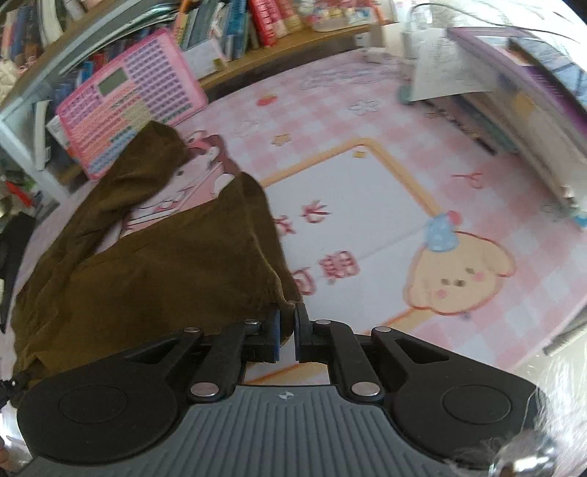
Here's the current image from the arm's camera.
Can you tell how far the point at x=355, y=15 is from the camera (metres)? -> Around 0.435 metres.
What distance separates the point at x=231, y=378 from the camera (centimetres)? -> It's 6.1 centimetres away.
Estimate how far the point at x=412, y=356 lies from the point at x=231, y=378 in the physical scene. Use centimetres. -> About 5.5 centimetres apart.
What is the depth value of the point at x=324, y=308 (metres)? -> I'd estimate 0.204 metres.
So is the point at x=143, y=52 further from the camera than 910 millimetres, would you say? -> nope
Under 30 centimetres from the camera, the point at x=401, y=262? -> yep
